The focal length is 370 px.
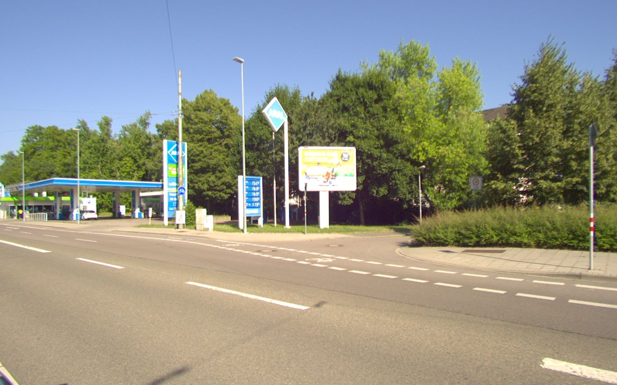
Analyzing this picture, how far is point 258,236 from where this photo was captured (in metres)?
21.3

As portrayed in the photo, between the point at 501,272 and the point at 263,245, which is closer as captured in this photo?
the point at 501,272

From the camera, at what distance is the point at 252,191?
2443 centimetres

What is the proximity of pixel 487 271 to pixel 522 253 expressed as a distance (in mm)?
2766

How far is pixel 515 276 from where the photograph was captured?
27.9 feet

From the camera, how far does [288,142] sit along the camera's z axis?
79.5ft

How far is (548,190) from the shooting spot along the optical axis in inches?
616

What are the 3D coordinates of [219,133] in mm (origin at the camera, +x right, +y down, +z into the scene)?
(-12536, -8055, 51452)

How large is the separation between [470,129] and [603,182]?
1555 cm

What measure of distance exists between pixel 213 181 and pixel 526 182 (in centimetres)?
3205

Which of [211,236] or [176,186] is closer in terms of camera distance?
[211,236]

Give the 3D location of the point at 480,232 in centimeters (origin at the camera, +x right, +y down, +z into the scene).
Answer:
(608, 139, 1333)

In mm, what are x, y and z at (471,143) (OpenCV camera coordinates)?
(13088, -3826, 30468)

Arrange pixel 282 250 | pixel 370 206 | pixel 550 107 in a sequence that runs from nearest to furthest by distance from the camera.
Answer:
1. pixel 282 250
2. pixel 550 107
3. pixel 370 206

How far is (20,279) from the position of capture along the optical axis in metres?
7.94

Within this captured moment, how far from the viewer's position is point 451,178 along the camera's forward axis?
29.7 meters

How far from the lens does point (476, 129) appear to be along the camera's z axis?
29861mm

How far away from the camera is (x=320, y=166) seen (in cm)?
2431

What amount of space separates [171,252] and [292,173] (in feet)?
42.3

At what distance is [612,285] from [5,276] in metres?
13.1

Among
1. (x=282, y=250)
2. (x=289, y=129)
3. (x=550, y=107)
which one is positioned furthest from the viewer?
(x=289, y=129)

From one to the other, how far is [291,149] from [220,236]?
7237mm

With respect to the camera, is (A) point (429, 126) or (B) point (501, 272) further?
(A) point (429, 126)
